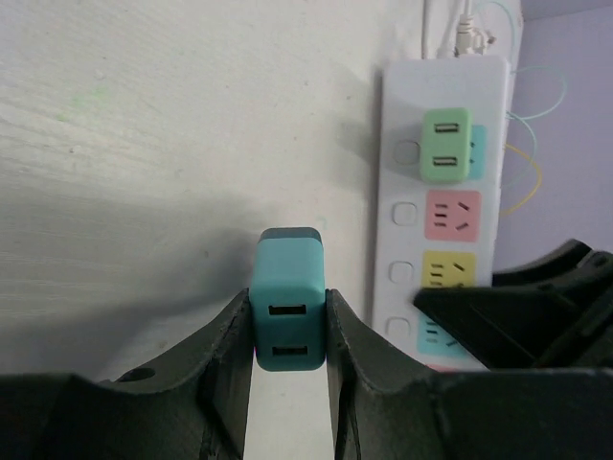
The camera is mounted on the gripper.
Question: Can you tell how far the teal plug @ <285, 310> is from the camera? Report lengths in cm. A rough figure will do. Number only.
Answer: 13

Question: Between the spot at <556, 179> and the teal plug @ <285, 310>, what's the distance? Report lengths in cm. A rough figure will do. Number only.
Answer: 74

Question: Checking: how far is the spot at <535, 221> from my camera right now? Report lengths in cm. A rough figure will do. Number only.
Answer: 70

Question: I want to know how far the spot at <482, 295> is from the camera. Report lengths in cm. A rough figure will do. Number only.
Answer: 24

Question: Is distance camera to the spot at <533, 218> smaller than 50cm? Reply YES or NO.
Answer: NO

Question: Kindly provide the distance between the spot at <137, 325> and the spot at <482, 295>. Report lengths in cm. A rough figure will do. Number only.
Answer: 20

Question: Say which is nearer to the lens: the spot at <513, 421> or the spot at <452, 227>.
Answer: spot at <513, 421>

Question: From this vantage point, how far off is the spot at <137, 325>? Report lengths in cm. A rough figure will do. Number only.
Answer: 14

